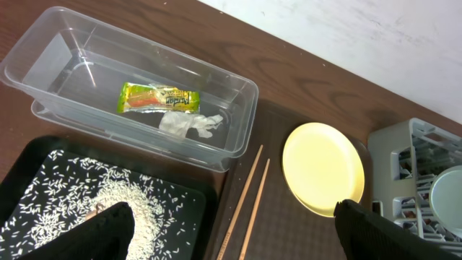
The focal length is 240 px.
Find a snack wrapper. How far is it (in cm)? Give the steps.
Pixel: (154, 97)
Endpoints: (120, 97), (198, 98)
Size in pixels = √((198 − 120)² + (98 − 97)²) = 78 px
Actual size ≈ 13.1 cm
Distance from the camera = focal length × actual size ÷ size in pixels = 240 × 13.1 ÷ 78 = 40.3 cm
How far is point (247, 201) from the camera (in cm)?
40.5
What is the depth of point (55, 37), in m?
0.339
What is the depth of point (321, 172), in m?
0.470
